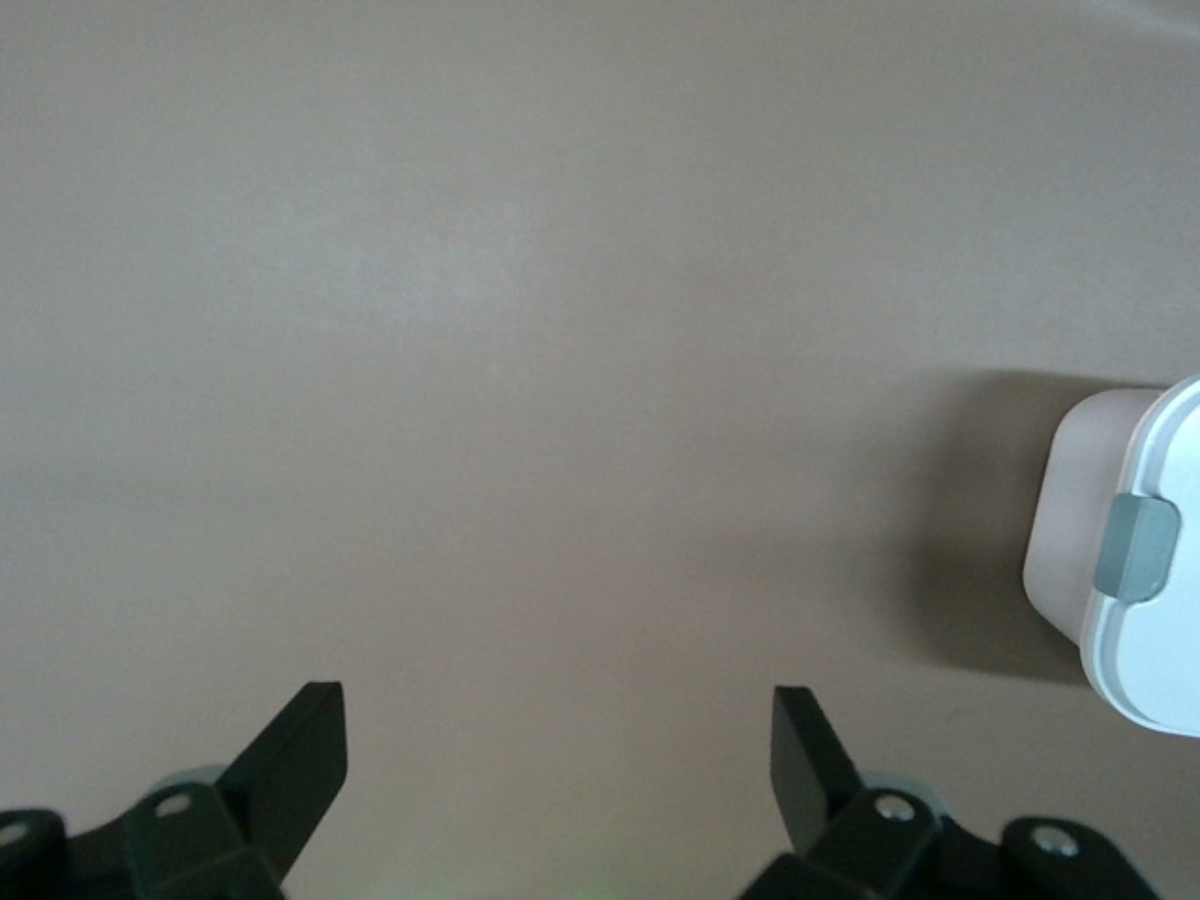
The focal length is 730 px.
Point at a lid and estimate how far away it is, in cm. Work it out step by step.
Location: (1139, 642)
Edge pixels: (1140, 422), (1140, 722)
Span in pixels = 722 − 422 = 300 px
True span ≈ 19.6 cm
Distance = focal length × true span ÷ span in pixels = 730 × 19.6 ÷ 300 = 47.7 cm
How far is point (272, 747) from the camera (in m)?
0.124
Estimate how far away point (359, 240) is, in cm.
58.8
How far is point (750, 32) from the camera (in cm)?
55.0
